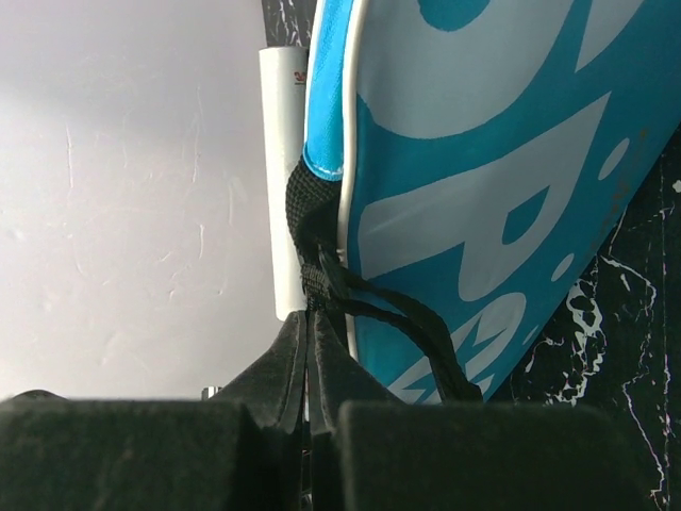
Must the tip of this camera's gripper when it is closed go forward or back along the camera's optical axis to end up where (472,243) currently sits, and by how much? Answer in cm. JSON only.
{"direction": "forward", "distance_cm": 2.1}

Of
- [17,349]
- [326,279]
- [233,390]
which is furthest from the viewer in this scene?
[17,349]

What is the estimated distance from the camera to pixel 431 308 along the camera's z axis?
0.176m

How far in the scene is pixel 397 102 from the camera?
110 millimetres

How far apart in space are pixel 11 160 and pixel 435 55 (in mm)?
744

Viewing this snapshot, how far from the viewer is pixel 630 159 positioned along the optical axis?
0.231 m

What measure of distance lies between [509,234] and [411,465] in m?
0.169

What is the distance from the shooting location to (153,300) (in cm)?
74.9

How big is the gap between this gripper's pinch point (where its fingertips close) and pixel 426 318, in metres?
0.040

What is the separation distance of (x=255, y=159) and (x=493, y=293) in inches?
26.42

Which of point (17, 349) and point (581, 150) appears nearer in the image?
point (581, 150)

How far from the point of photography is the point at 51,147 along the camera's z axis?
0.669 metres

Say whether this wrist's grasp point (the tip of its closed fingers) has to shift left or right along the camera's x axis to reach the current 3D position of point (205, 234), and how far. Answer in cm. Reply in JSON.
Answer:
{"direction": "left", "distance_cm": 22.3}

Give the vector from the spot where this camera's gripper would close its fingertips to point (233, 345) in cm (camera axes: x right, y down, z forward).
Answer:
(-18.3, 14.1, 67.1)

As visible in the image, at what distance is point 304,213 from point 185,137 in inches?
28.00

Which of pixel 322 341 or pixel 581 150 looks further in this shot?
pixel 581 150

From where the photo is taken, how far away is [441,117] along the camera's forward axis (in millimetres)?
121

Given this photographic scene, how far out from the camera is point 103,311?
0.714m

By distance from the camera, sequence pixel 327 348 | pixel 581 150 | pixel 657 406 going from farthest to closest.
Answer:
pixel 657 406 → pixel 581 150 → pixel 327 348

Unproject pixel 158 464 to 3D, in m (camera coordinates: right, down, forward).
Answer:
(-0.012, 0.014, 0.030)

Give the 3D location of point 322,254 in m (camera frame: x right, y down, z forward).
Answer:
(-0.005, 0.000, 0.124)

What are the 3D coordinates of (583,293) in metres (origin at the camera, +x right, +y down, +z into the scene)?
(0.165, 0.026, 0.322)

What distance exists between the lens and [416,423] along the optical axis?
1.31 inches

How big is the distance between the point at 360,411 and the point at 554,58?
0.138 m

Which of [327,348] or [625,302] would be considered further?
[625,302]

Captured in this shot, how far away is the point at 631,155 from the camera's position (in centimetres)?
23.0

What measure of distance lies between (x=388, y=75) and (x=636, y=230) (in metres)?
0.246
